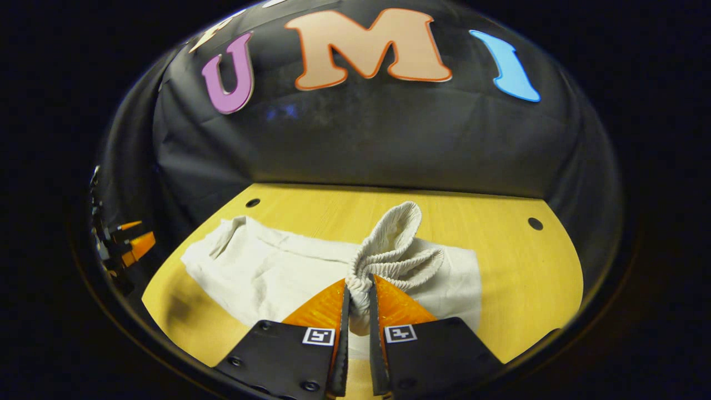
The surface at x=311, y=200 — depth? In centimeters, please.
51.1 cm.
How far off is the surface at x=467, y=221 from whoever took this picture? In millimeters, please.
364 mm.
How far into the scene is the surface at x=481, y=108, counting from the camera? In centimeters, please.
30.1 cm.
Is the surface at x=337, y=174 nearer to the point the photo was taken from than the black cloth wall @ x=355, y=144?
No.
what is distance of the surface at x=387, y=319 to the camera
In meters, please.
0.074 m.
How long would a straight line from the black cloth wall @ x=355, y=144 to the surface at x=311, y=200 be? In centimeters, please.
22.1 cm.
